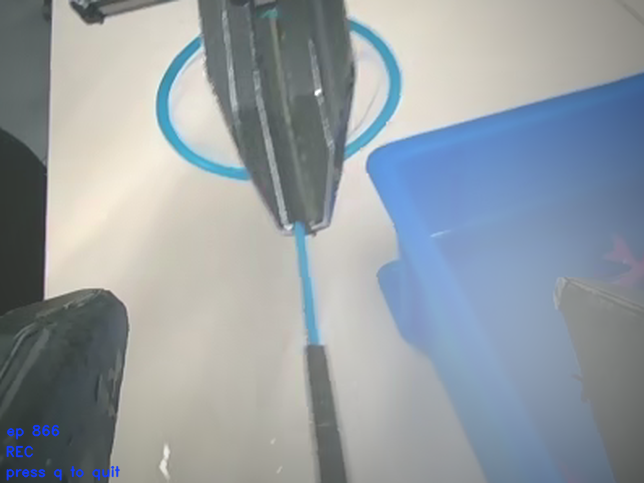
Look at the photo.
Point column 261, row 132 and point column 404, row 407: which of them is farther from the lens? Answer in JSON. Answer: {"value": "point column 404, row 407"}
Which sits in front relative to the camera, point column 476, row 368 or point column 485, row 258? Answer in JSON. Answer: {"value": "point column 476, row 368"}
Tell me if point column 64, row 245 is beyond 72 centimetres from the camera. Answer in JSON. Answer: {"value": false}
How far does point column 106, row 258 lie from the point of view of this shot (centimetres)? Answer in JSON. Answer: {"value_cm": 33.4}
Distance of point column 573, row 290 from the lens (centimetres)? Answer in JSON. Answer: {"value_cm": 9.8}
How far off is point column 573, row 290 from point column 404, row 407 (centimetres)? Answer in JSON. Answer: {"value_cm": 16.8}
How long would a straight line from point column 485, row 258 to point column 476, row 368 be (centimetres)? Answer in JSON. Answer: {"value_cm": 10.0}
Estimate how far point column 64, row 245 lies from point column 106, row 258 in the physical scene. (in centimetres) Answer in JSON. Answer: {"value_cm": 3.1}
